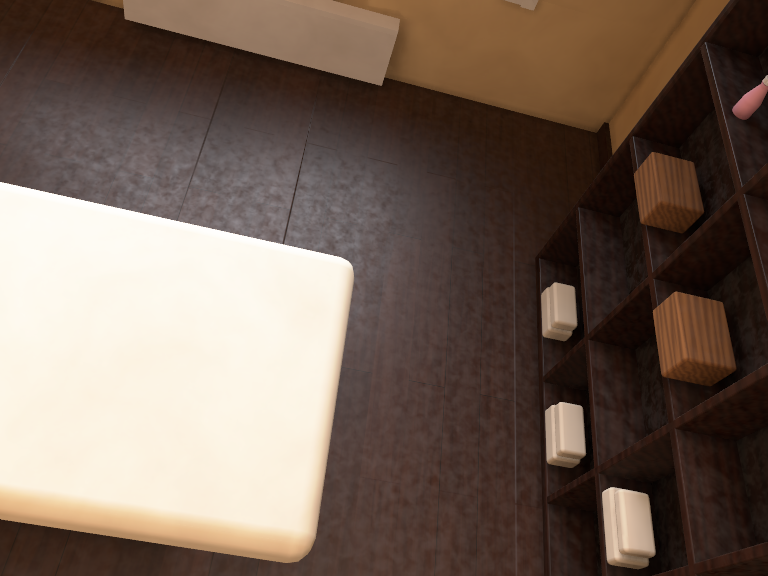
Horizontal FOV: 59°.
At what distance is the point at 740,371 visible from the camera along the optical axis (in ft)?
6.73

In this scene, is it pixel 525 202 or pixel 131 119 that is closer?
pixel 131 119

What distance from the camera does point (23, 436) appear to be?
1675mm

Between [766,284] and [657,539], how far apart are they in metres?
1.01

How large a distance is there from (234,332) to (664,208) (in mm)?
1480

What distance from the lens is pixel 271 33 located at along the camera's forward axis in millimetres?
3489

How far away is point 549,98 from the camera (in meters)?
3.86

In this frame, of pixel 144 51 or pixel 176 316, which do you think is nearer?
pixel 176 316

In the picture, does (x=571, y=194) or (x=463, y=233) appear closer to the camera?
(x=463, y=233)

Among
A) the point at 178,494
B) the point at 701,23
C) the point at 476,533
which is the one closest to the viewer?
the point at 178,494

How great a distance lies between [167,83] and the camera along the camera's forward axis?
3437mm

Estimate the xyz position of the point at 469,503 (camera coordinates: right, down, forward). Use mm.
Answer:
(336, 847, 2668)

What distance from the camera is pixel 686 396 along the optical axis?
2.05m

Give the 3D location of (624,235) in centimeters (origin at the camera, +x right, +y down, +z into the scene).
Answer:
(104.7, -22.8, 295.4)

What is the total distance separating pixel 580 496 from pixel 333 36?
8.108ft

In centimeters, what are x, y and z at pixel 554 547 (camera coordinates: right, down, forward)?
(65.4, 99.5, 260.4)

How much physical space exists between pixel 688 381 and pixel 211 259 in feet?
4.91

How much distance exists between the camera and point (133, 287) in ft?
6.41

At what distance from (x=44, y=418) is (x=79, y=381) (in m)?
0.12

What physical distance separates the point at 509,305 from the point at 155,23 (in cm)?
231.0

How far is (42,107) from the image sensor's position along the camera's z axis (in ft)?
10.42

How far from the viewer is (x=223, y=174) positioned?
3222 millimetres

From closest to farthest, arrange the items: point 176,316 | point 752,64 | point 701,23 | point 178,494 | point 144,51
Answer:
point 178,494, point 176,316, point 752,64, point 701,23, point 144,51
